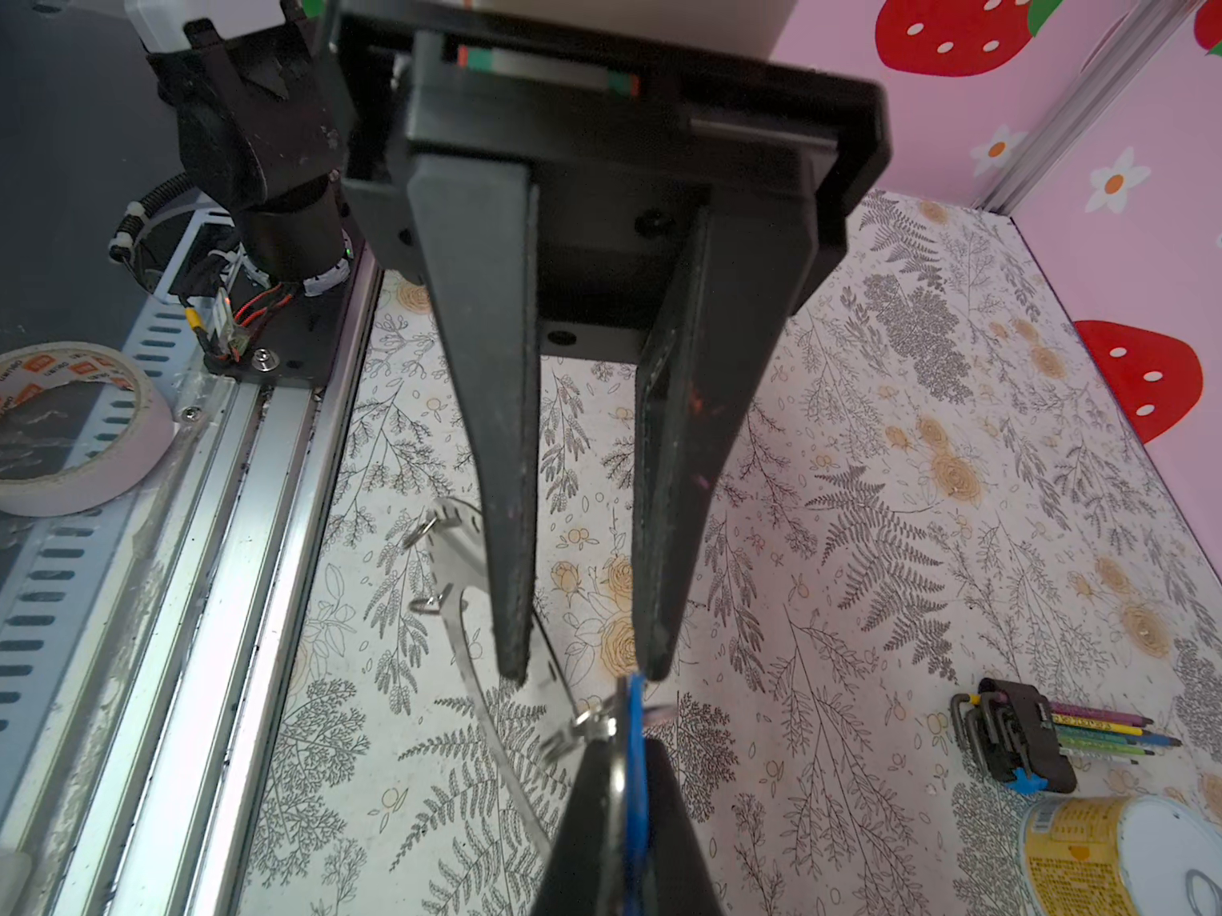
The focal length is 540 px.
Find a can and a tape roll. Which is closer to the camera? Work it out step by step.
Can: at (1133, 874), depth ≈ 26.4 cm
Tape roll: at (29, 371), depth ≈ 29.7 cm
Compare the depths: 26.4 < 29.7
Closer: can
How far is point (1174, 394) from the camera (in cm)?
53.2
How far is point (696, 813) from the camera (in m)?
0.287
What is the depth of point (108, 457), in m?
0.278
